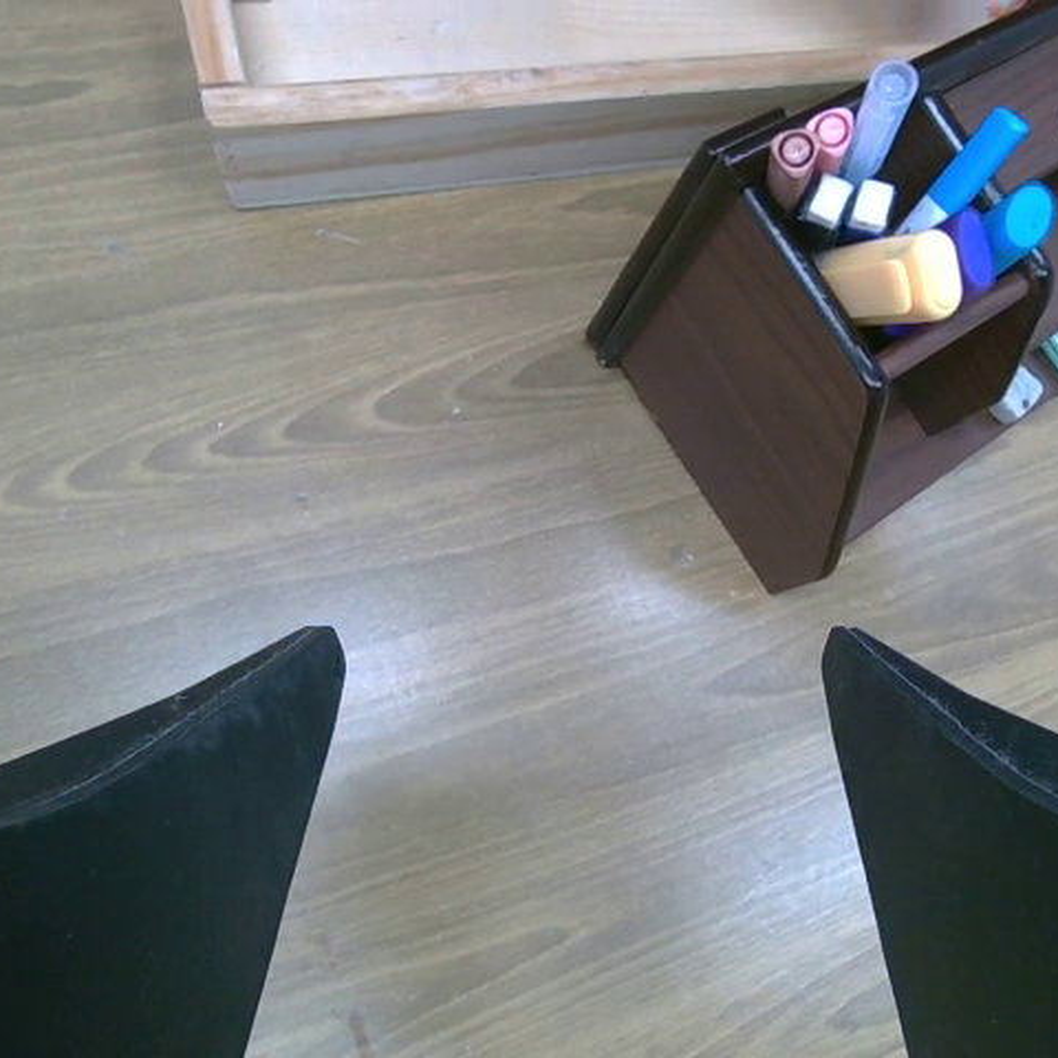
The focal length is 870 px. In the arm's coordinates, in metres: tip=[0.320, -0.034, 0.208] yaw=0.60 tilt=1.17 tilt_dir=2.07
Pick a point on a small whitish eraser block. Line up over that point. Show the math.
Small whitish eraser block: pixel (823, 210)
Where the gripper would land: (486, 726)
Gap right in the picture: about 0.073 m
Gap up in the picture: about 0.128 m
Picture right, in the arm's axes = (cos(yaw), sin(yaw)) = (cos(0.60), sin(0.60)) = (0.825, 0.565)
Picture up, in the arm's axes = (-sin(yaw), cos(yaw)) = (-0.565, 0.825)
Move = gap right * picture right + gap up * picture up = 0.073 * (0.825, 0.565) + 0.128 * (-0.565, 0.825) = (-0.012, 0.147) m
New position = tip + move = (0.320, -0.034) + (-0.012, 0.147) = (0.308, 0.113) m
Length of the move = sqrt((-0.012)^2 + 0.147^2) = 0.147 m
Lined up before the move (within 0.02 m)? 0.147 >= 0.02, so no
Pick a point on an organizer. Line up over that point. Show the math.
Organizer: pixel (810, 428)
Where the gripper would land: (486, 726)
Gap right in the picture: about 0.091 m
Gap up in the picture: about 0.088 m
Picture right, in the arm's axes = (cos(yaw), sin(yaw)) = (cos(0.60), sin(0.60)) = (0.825, 0.565)
Picture up, in the arm's axes = (-sin(yaw), cos(yaw)) = (-0.565, 0.825)
Move = gap right * picture right + gap up * picture up = 0.091 * (0.825, 0.565) + 0.088 * (-0.565, 0.825) = (0.025, 0.124) m
New position = tip + move = (0.320, -0.034) + (0.025, 0.124) = (0.345, 0.090) m
Length of the move = sqrt(0.025^2 + 0.124^2) = 0.126 m
Lined up before the move (within 0.02 m)? 0.126 >= 0.02, so no
